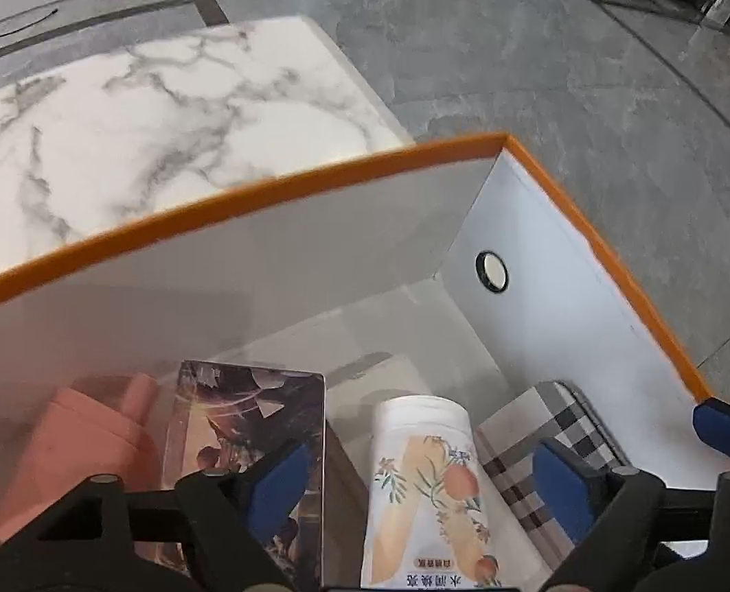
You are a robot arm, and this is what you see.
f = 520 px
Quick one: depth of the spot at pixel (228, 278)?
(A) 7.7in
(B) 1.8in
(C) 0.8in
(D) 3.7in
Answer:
(A)
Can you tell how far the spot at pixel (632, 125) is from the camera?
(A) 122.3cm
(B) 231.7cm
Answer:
(A)
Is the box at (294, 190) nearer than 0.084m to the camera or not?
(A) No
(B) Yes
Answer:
(A)
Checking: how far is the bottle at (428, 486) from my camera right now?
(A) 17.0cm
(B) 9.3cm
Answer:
(A)
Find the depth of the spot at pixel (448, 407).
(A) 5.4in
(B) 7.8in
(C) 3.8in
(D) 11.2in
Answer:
(B)
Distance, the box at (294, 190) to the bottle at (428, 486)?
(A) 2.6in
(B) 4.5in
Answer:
(B)
